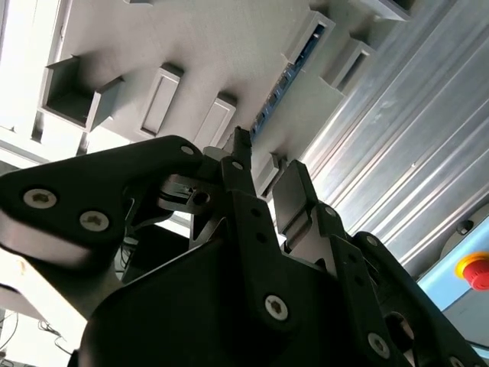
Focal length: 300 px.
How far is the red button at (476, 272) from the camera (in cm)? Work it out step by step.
Physical size ~ 2.7 cm
Opposite edges: (476, 261), (476, 289)
Size in pixels = 289 - 261 = 28 px
Distance from the camera = focal length * physical size / size in pixels = 300 * 2.7 / 28 = 28.9 cm
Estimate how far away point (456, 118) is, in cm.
25.9
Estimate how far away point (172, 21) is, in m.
0.21
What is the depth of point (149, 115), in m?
0.24
